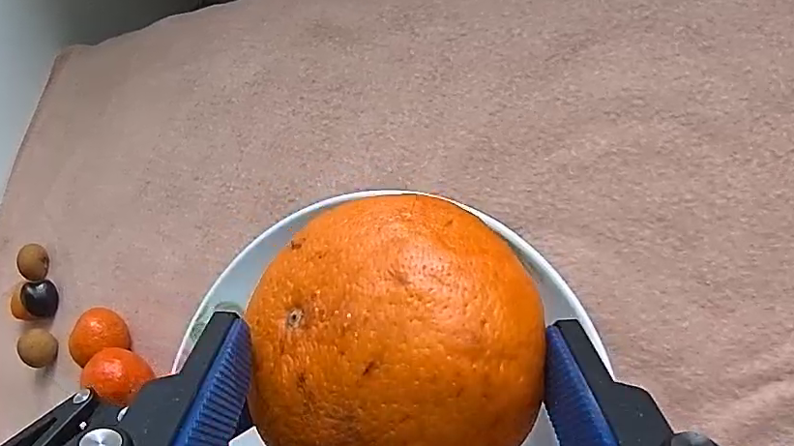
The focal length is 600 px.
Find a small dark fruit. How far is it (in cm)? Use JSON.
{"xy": [38, 297], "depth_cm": 34.5}
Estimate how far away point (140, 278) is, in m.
0.309
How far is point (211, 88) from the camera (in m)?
0.324
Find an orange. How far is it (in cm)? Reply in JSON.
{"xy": [397, 327], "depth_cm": 10.1}
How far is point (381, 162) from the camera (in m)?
0.244
